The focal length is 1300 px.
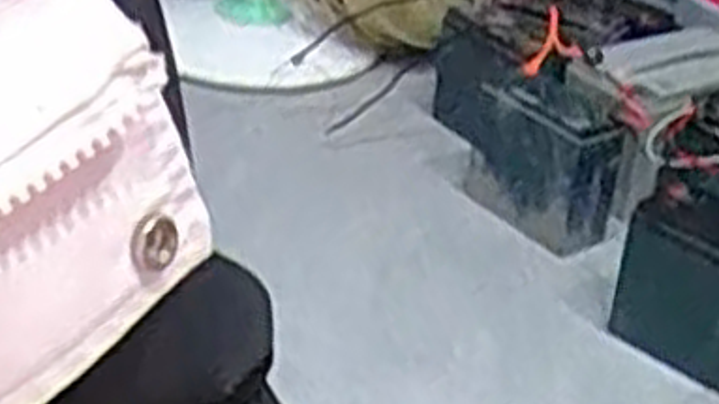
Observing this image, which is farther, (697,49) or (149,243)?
(697,49)

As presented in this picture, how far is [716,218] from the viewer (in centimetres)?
133.9

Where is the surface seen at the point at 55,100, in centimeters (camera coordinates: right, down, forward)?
(-5.2, -1.7, 23.3)

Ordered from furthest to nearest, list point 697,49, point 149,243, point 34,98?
point 697,49 → point 149,243 → point 34,98

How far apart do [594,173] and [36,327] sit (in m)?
1.320

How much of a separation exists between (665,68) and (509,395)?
0.509 meters

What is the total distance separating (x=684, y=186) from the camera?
4.582 ft

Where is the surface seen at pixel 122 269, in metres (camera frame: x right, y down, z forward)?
(-0.045, 0.013, 0.254)

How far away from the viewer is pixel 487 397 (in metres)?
1.362

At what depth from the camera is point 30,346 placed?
0.794 feet

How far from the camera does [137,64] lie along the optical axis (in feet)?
0.783

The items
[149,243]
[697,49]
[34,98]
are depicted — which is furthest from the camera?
[697,49]

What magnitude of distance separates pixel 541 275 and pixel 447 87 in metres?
0.345

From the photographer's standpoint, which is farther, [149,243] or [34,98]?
[149,243]

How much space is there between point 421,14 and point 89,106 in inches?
65.14

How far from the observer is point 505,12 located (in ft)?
5.797

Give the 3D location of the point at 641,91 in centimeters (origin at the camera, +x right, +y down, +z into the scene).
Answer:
(34.8, -13.8, 160.0)

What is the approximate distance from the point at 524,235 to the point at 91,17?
1.371m

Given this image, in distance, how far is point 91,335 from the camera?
0.251 m

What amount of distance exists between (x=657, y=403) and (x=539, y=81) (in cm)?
47.8

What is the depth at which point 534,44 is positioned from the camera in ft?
5.565

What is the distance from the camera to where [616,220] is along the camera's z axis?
153.0 cm
